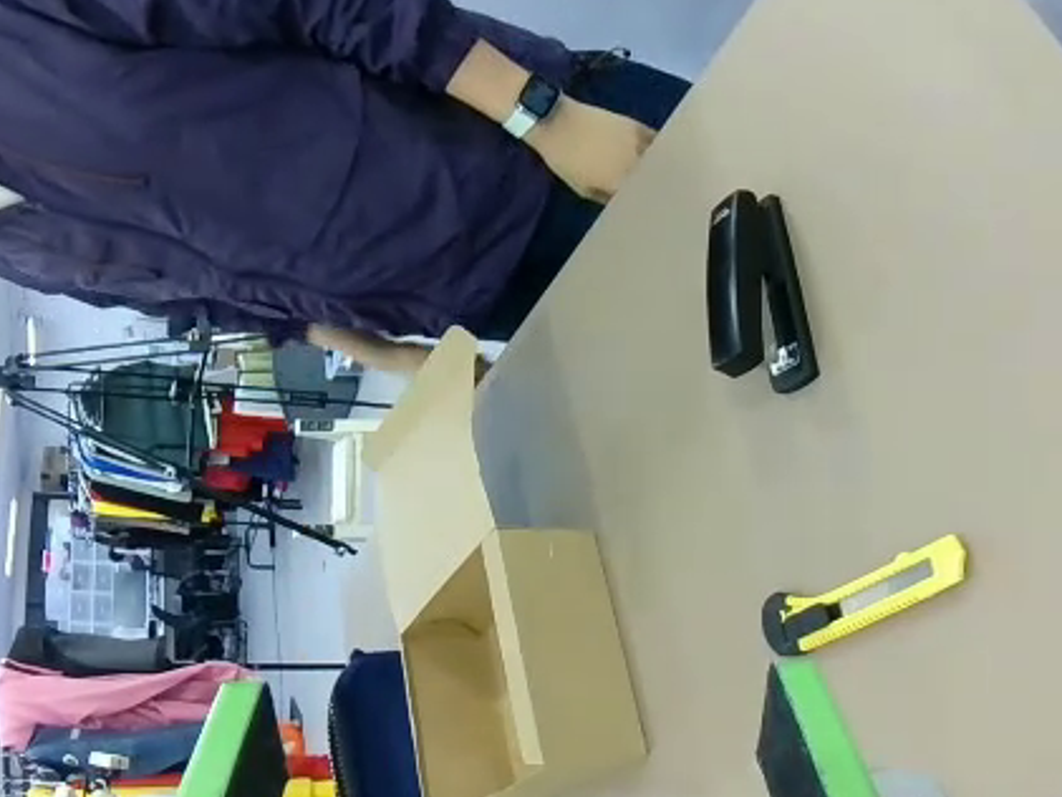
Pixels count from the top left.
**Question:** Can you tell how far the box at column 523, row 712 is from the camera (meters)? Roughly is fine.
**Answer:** Roughly 0.60 meters

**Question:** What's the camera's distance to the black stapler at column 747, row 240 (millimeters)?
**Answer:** Roughly 507 millimeters

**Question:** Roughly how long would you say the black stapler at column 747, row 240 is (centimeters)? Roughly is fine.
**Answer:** Roughly 10 centimeters

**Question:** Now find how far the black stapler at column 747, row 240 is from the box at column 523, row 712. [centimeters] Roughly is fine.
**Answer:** Roughly 34 centimeters

